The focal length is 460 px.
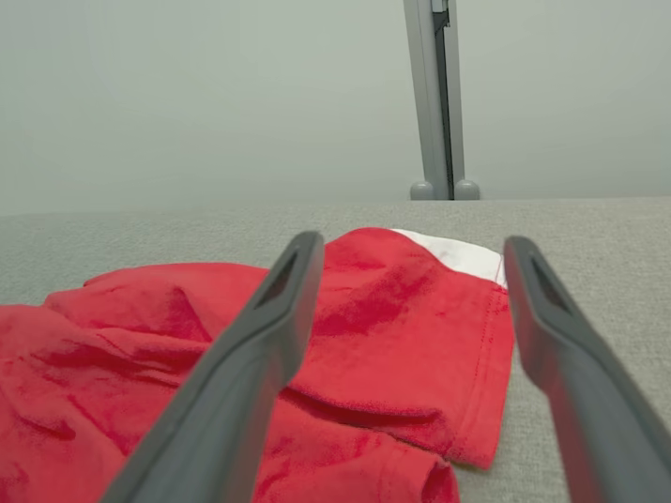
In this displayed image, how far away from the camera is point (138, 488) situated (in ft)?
0.200

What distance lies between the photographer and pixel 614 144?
1.896 feet

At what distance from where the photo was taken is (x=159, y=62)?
0.752 metres

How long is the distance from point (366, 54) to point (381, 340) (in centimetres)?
51.0

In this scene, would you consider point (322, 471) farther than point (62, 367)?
No

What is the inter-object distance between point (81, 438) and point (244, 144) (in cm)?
61.1

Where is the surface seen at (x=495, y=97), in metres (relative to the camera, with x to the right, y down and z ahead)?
(0.220, -0.216, 0.604)

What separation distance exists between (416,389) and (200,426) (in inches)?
6.12

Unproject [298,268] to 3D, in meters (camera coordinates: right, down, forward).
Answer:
(-0.007, 0.003, 0.097)

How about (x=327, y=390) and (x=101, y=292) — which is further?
(x=101, y=292)

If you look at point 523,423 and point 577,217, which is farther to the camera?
point 577,217

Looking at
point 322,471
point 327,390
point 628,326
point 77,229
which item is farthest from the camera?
point 77,229

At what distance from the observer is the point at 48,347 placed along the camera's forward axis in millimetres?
256

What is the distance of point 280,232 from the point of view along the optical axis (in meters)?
0.425

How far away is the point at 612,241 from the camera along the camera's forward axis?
30.5 centimetres

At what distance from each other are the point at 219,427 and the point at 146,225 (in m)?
0.469

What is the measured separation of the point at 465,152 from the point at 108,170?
658 millimetres

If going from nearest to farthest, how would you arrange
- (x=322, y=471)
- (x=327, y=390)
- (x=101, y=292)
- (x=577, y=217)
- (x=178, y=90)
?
(x=322, y=471) → (x=327, y=390) → (x=101, y=292) → (x=577, y=217) → (x=178, y=90)

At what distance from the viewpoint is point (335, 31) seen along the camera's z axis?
630mm

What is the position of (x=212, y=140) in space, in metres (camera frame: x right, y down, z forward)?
(-0.200, -0.186, 0.801)

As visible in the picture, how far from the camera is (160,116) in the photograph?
31.93 inches

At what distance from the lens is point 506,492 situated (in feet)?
0.602

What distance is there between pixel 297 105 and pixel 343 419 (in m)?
0.586
